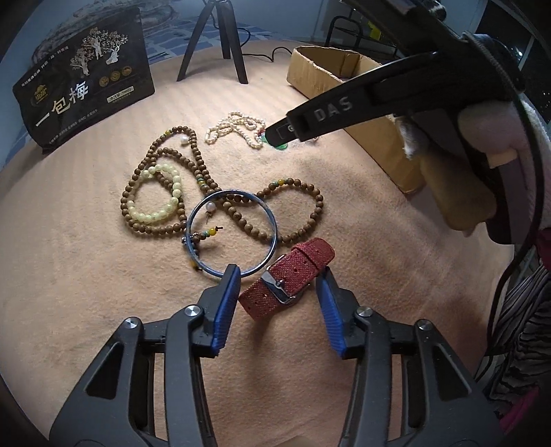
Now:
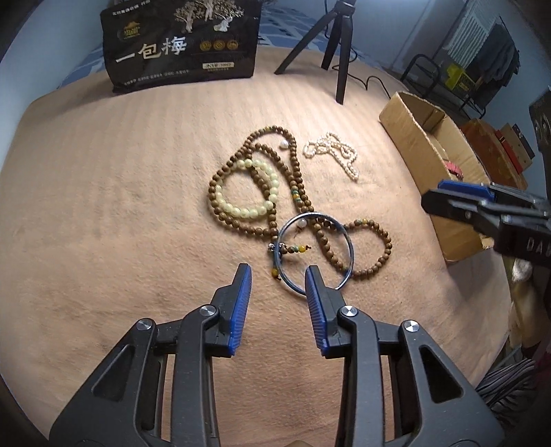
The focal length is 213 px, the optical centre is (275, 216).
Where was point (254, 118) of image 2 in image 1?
[157, 128]
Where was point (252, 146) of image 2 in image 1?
[155, 154]
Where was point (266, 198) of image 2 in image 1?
[172, 196]
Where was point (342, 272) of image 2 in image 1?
[268, 242]
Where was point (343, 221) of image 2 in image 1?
[257, 189]
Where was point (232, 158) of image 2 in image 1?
[136, 171]
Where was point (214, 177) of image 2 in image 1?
[124, 194]
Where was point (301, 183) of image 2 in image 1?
[205, 169]
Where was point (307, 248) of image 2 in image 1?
[217, 229]
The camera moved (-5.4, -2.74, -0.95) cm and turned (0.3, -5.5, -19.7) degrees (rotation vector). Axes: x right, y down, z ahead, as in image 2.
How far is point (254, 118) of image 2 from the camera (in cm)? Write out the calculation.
In image 1: (157, 128)
Lens distortion: too large to triangulate
Depth by eye ~ 23.5 cm
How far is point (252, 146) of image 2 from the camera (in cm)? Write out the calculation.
In image 1: (155, 154)
Lens distortion: too large to triangulate
Depth by eye ~ 20.6 cm
